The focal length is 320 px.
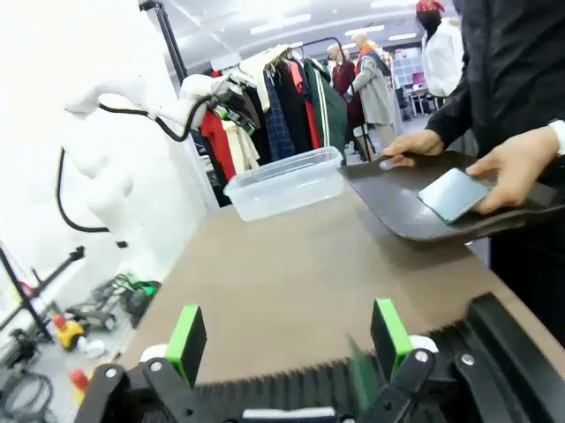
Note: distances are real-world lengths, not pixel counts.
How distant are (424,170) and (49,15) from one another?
2610 mm

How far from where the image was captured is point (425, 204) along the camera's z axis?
45.6 centimetres

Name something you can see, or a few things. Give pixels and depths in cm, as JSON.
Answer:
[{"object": "rack", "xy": [265, 388], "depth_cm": 30.8}]

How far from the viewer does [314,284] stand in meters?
0.488

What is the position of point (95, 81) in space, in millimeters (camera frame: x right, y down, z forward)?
(-576, -422, 799)

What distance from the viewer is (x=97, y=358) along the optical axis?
0.673m

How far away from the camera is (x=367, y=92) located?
9.606 ft

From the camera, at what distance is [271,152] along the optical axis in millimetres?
1992

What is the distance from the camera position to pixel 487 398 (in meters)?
0.070

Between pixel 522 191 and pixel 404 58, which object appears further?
pixel 404 58

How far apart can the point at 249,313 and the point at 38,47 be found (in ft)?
8.332

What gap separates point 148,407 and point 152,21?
2.604 meters

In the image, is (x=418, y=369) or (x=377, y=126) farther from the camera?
(x=377, y=126)

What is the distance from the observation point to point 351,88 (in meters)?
2.921

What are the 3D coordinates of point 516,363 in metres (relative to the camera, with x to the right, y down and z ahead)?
(0.198, 0.123, 0.197)

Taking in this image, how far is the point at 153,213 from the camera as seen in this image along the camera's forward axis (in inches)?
78.77

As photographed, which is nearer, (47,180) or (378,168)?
(378,168)

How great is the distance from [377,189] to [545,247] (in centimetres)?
32.4
